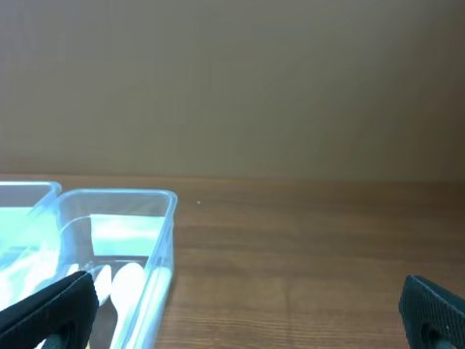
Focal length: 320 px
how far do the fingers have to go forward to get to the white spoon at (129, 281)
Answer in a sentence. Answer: Along the tool axis, the white spoon at (129, 281) sits beyond the tool tip by 0.192 m.
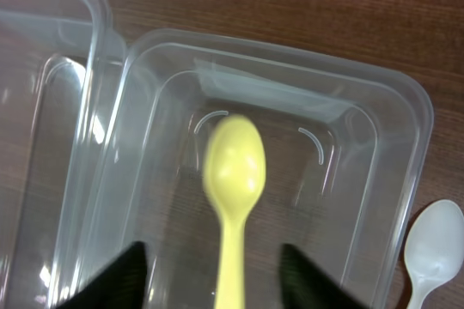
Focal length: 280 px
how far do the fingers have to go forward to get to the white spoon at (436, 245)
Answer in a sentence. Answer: Along the tool axis, the white spoon at (436, 245) sits beyond the tool tip by 0.076 m.
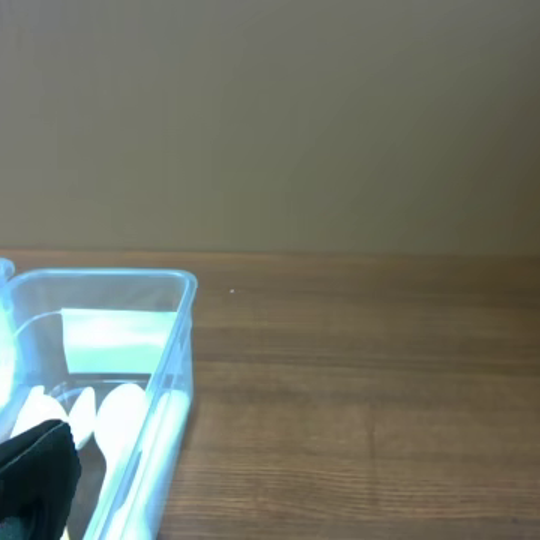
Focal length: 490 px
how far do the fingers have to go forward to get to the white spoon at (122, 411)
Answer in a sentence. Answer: Along the tool axis, the white spoon at (122, 411) sits beyond the tool tip by 0.197 m.
